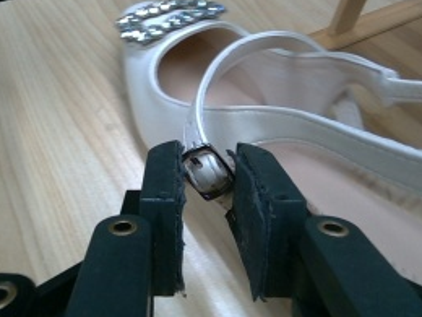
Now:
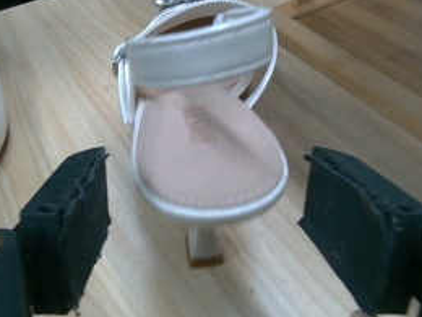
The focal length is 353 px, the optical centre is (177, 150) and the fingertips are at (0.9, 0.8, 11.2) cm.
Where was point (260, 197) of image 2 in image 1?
out of view
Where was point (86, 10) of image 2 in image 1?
[84, 15]
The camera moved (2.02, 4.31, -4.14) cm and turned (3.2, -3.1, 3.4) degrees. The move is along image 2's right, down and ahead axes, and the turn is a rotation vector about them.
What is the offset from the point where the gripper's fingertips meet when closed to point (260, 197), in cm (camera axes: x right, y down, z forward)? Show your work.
Same point in image 1: out of view, so can't triangulate
Depth ≈ 8.7 cm
Right of the camera = (x - centre x) * depth / focal length = (260 - 177) * 8.7 / 353 = 2.0 cm
Down from the camera = (y - centre y) * depth / focal length = (197 - 150) * 8.7 / 353 = 1.2 cm
Offset = (right, down, depth) - fingertips = (2.0, 1.2, 8.7) - (0.9, 0.8, 11.2) = (1.1, 0.4, -2.5) cm
If I closed now, would that point be between the fingertips? yes
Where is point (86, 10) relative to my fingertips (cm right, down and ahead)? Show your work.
Same point in image 1: (84, 15)
Lens distortion: small
Without the rotation = (84, 15) rotated by (-3.2, 3.1, -3.4) degrees = (99, 44)
Disparity in y = 44 - 10 = 34 px
Pixels from centre = 44 - 150 = -106 px
Depth = (focal length * move down - pixels from centre * move ahead) / disparity = (353 * 4.31 - (-106) * (-4.14)) / 34 = (1521.43 - 438.84) / 34 = 1082.59 / 34 = 31.8 cm
Right of the camera = (x - centre x) * depth / focal length = (86 - 177) * 31.8 / 353 = -8.2 cm
Down from the camera = (y - centre y) * depth / focal length = (10 - 150) * 31.8 / 353 = -12.6 cm
Offset = (right, down, depth) - fingertips = (-8.2, -12.6, 31.8) - (0.9, 0.8, 11.2) = (-9.1, -13.4, 20.6) cm
If I closed now, would that point be between the fingertips? no
